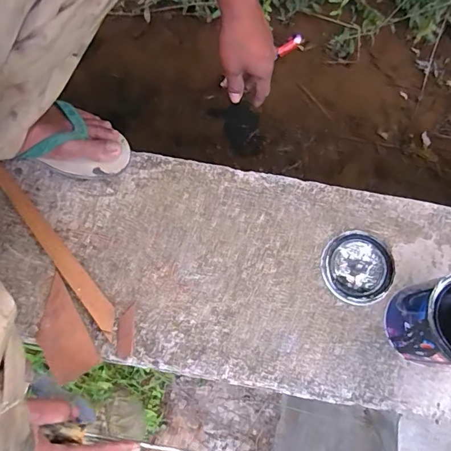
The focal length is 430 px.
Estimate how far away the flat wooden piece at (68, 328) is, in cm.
56.2
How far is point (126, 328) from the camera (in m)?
0.57
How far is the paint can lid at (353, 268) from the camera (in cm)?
60.9
